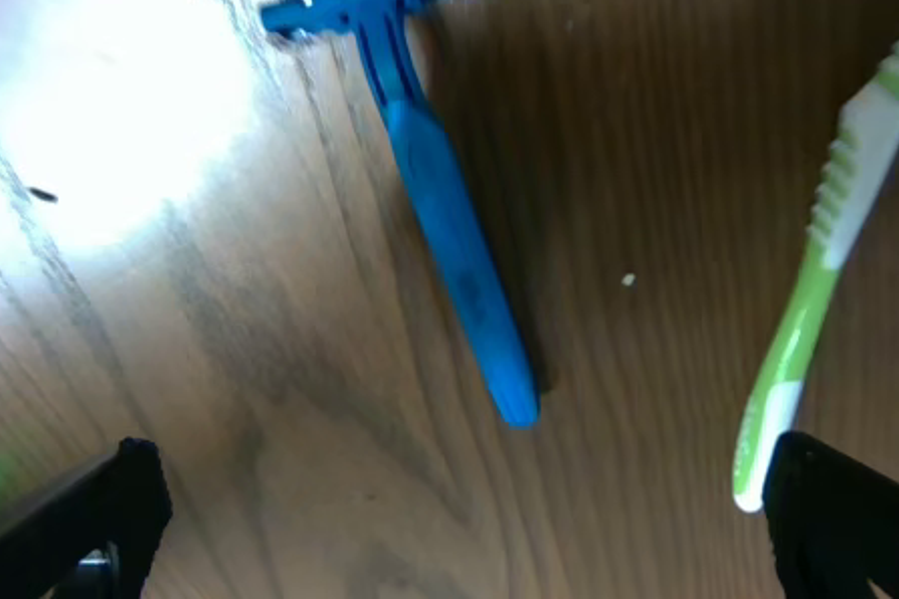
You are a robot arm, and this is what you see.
1. Does aligning the hand with the blue razor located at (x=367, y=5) involve moving right?
A) No
B) Yes
A
